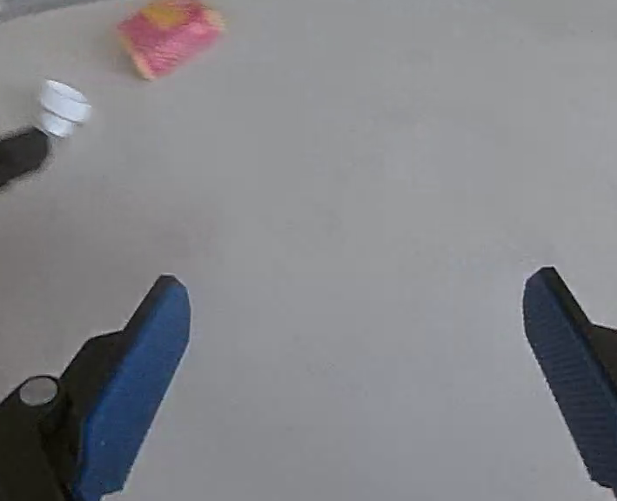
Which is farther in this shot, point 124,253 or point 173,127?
point 173,127

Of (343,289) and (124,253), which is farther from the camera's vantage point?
(124,253)

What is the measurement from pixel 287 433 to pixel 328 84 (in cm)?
15.3

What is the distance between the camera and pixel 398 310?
181 mm

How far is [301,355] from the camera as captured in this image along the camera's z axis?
18.3 cm

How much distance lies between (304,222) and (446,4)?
137 mm

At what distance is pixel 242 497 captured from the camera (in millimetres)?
166

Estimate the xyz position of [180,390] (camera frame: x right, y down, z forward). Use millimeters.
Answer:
(-47, 53, 189)

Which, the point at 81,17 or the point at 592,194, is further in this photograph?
the point at 81,17

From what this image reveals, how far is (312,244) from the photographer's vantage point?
20.2 cm

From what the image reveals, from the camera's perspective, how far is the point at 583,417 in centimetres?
8.0

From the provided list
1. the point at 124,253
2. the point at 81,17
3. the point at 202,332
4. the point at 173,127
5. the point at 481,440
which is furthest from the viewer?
the point at 81,17

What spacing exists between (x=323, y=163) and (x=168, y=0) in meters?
0.149

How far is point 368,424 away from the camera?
0.166 metres

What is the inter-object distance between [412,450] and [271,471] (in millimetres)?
47

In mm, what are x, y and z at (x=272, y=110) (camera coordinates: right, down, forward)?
(-17, -63, 239)

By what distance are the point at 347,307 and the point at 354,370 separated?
0.076ft

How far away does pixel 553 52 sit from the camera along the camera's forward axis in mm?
211

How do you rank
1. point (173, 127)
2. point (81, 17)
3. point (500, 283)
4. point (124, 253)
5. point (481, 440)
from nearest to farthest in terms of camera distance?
point (481, 440), point (500, 283), point (124, 253), point (173, 127), point (81, 17)

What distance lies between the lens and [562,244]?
17.3cm

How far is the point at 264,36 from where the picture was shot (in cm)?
26.6

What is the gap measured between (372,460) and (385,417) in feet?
0.049

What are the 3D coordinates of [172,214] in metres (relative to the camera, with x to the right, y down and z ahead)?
(-0.059, -0.014, 0.226)
